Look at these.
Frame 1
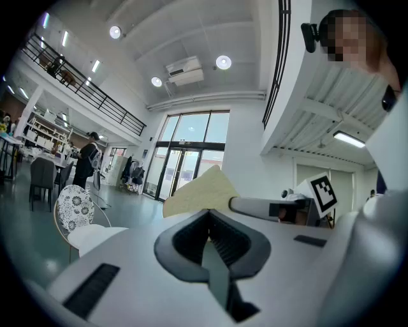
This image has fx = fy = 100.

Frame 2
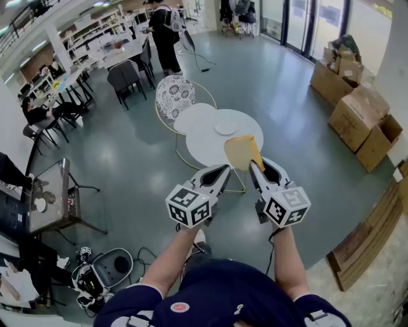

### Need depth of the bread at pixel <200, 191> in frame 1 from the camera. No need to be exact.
17 centimeters

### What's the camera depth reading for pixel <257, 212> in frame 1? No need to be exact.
13 centimeters

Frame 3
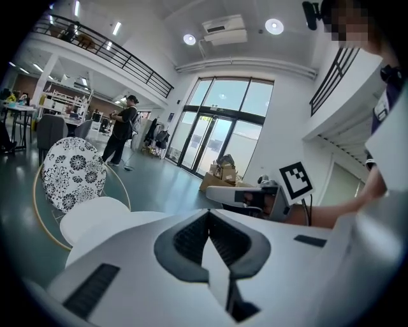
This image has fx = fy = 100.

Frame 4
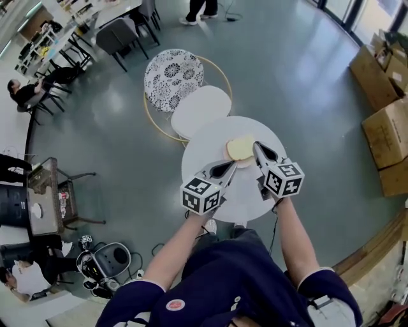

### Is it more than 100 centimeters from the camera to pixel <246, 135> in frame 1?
yes

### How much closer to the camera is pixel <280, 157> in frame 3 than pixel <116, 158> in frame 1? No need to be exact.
166 centimeters

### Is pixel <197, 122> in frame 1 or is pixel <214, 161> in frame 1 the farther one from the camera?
pixel <197, 122> in frame 1

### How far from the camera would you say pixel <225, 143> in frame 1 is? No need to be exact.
343 centimeters

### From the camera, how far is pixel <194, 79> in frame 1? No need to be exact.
326 centimeters

